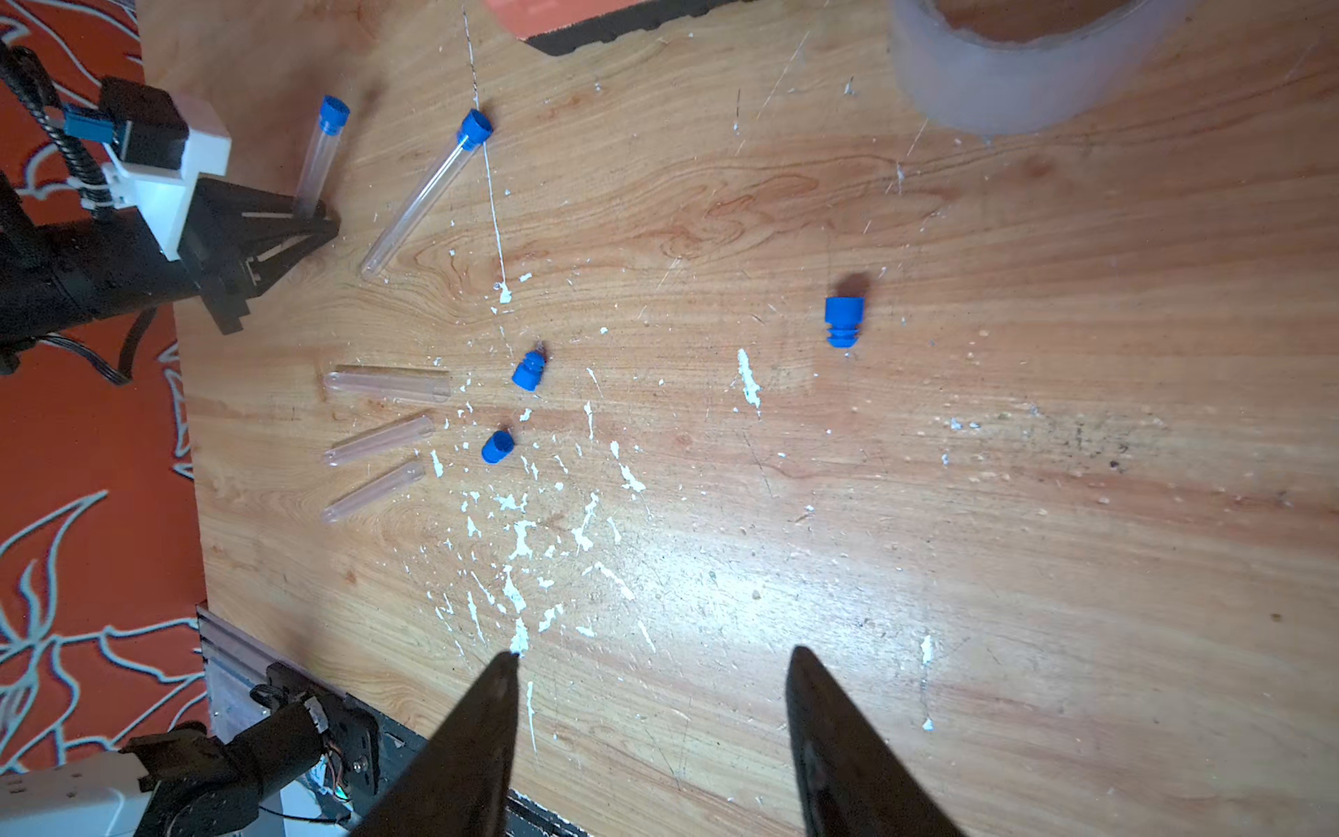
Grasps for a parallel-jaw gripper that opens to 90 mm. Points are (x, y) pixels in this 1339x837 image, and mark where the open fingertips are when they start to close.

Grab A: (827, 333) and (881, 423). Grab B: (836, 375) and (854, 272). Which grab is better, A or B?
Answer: B

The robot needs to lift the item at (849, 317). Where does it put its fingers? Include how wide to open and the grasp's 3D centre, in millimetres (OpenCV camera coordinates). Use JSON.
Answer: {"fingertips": [[819, 279], [872, 368]], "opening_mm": 45, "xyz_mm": [86, -36, 212]}

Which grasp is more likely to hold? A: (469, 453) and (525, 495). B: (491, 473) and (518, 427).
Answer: B

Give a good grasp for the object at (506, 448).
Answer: [[488, 416], [515, 479]]

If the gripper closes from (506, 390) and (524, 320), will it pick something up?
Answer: No

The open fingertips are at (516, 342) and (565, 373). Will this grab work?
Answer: Yes

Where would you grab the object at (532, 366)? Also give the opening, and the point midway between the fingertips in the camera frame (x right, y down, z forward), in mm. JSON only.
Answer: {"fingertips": [[517, 359], [555, 380]], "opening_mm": 34, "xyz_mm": [-76, -23, 302]}

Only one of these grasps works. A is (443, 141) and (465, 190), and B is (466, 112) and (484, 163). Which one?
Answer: B

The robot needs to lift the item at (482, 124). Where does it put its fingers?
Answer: [[463, 103], [487, 173]]

